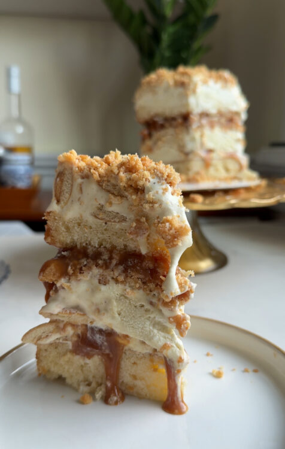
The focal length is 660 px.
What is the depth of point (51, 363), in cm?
42.9
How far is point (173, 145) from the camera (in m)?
0.669
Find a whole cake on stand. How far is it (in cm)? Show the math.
Pixel: (196, 139)
Edges: (181, 66), (219, 267)
Size in pixels = sqrt((219 - 181)^2 + (267 - 66)^2) = 205 px
True size ≈ 20.7 cm
Depth = focal length * true size / size in pixels = 660 * 20.7 / 205 = 66.6 cm
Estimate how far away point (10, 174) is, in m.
0.873
